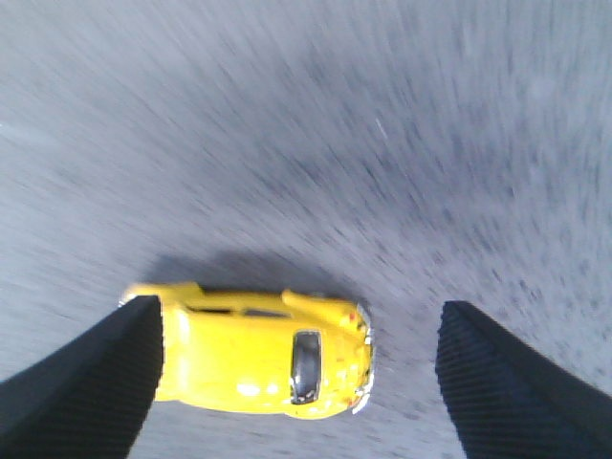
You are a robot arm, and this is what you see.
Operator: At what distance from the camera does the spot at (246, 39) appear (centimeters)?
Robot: About 20.8 cm
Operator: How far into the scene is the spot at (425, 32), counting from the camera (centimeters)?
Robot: About 19.2 cm
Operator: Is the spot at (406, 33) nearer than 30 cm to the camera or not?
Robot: Yes
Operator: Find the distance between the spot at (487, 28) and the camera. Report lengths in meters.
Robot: About 0.187 m
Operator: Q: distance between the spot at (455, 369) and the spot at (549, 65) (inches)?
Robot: About 5.3 in
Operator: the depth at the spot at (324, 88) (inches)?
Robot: About 7.9 in
